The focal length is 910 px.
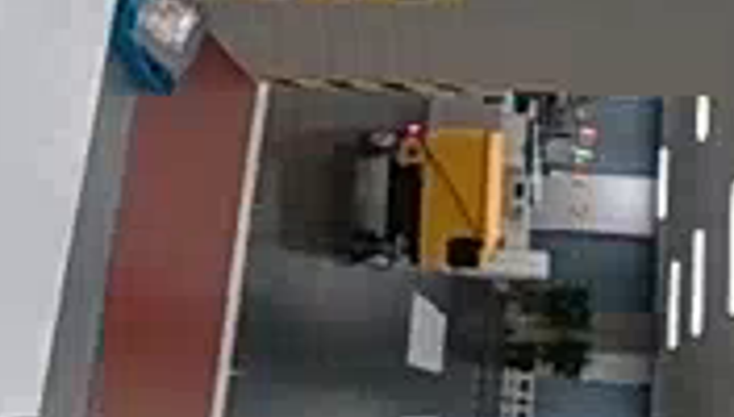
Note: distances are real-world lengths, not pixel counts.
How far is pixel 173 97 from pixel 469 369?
832.0cm

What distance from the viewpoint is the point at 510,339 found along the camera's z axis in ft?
45.122

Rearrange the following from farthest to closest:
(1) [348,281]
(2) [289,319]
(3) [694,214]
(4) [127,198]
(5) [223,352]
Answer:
1. (3) [694,214]
2. (1) [348,281]
3. (2) [289,319]
4. (5) [223,352]
5. (4) [127,198]

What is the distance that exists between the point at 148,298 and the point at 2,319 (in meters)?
2.085

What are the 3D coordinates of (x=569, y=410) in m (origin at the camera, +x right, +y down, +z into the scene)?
(3.029, 3.019, 13.479)

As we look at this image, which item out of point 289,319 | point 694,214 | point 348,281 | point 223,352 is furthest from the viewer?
point 694,214

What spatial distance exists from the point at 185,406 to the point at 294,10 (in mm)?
1256

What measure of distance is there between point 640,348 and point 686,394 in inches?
111.87

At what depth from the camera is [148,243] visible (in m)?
2.514

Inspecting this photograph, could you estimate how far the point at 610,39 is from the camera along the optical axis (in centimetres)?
242.9

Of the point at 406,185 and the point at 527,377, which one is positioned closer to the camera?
the point at 406,185

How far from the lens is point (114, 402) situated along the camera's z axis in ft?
7.807

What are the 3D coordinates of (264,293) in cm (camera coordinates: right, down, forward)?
(-38.8, 32.6, 349.6)

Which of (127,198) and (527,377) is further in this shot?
(527,377)

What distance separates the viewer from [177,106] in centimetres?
263.2

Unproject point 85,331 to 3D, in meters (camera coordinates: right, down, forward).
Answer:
(-0.675, 0.295, 2.207)

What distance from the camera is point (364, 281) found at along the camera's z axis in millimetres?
5132

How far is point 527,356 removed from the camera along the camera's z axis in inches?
538.19

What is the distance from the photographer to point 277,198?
356.8 centimetres

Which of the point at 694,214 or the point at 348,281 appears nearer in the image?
the point at 348,281

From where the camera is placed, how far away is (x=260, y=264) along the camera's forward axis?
3.439m

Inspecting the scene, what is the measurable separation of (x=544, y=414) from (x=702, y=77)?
11.594 metres

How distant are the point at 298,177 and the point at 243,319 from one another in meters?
0.768
